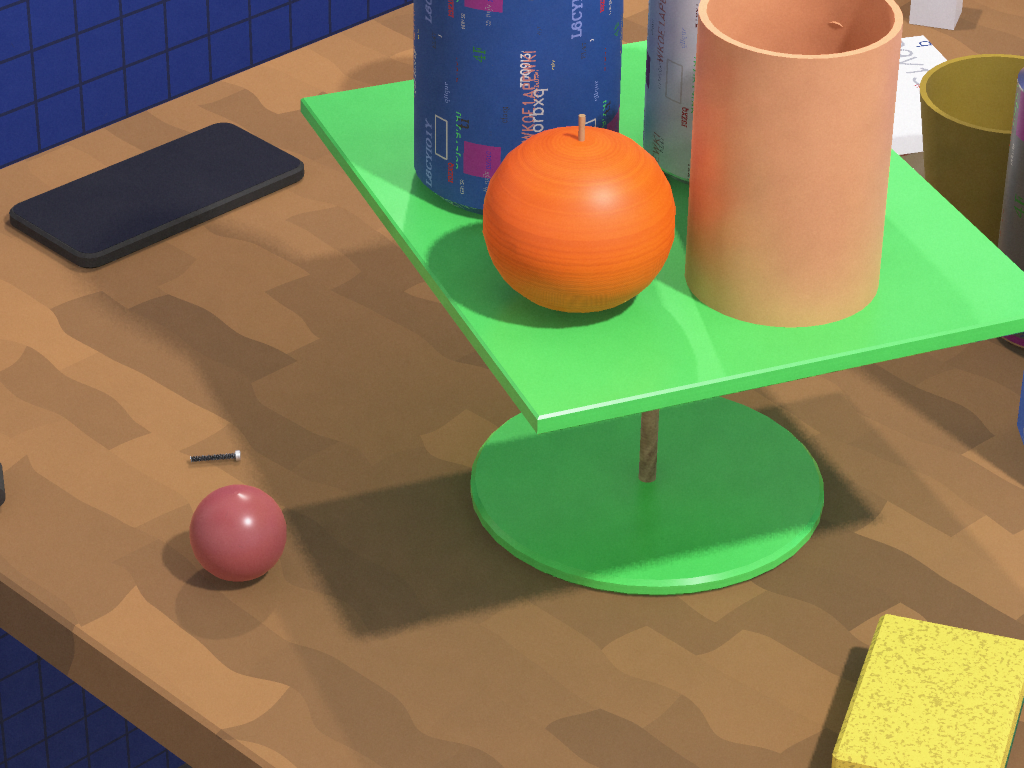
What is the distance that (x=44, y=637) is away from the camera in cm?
121.8

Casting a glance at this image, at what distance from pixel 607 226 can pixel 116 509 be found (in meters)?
0.294

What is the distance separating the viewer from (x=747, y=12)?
1125 millimetres

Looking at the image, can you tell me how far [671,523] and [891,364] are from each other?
0.178 m

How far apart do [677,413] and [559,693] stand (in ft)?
0.648

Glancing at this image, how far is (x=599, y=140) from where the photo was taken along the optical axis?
1103mm

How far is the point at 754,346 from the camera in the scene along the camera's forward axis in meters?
1.109

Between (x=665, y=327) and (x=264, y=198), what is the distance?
0.427 metres

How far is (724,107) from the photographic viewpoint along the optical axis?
108.5cm

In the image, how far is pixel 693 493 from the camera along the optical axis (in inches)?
49.99

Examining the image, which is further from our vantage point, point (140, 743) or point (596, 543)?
point (140, 743)

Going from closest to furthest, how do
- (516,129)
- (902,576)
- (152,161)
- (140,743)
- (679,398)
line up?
(679,398), (516,129), (902,576), (152,161), (140,743)

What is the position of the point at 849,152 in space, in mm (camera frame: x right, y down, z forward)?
(123, -84, 1086)

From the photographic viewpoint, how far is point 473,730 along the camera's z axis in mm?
1146

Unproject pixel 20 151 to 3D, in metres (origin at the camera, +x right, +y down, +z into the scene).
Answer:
(-0.297, -0.141, 1.801)

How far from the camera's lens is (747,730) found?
1149 mm

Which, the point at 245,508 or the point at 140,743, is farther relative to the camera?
the point at 140,743
